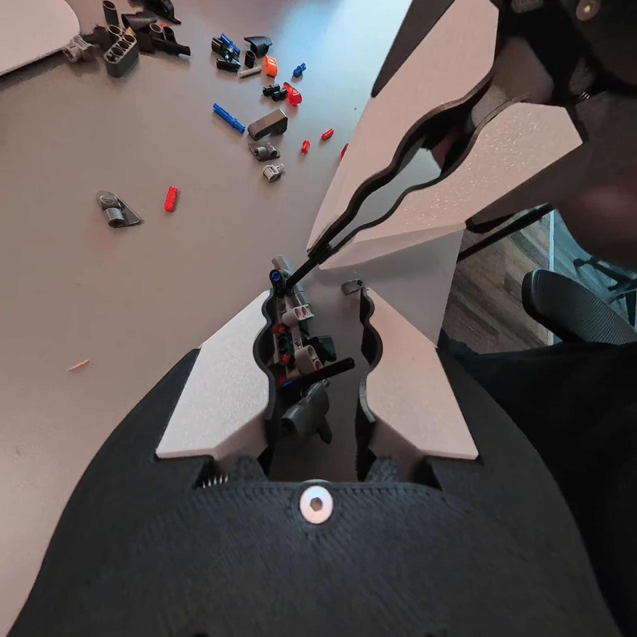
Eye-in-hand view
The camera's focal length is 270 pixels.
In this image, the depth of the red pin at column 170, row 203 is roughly 15.3 cm.
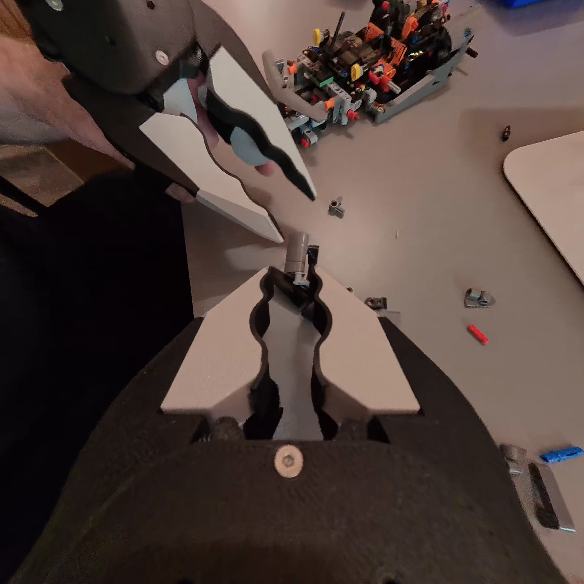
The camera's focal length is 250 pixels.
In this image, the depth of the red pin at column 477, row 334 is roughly 18.2 cm.
